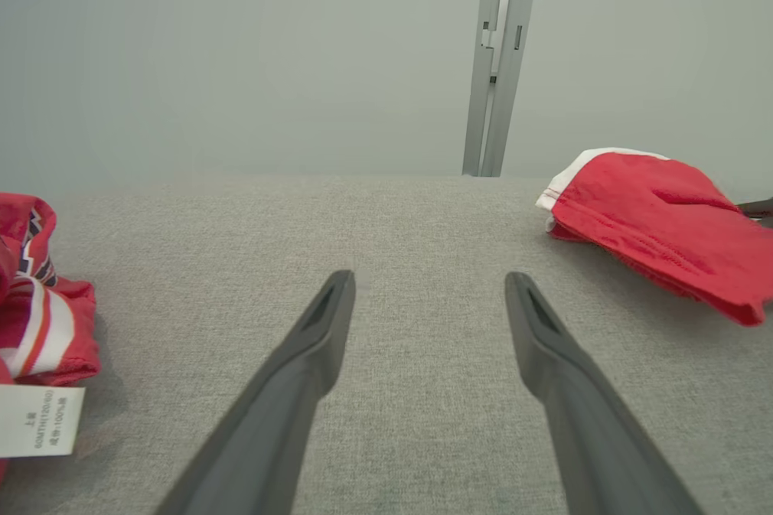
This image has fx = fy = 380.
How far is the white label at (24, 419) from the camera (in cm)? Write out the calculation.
True size ~ 2.6 cm
Edge pixels: (22, 456), (26, 385)
Apparent size = sqrt((26 - 22)**2 + (456 - 385)**2) = 71 px
Distance = focal length * true size / apparent size = 380 * 2.6 / 71 = 13.9 cm
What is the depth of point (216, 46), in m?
0.59
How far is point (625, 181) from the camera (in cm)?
25.2
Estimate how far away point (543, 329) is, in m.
0.09
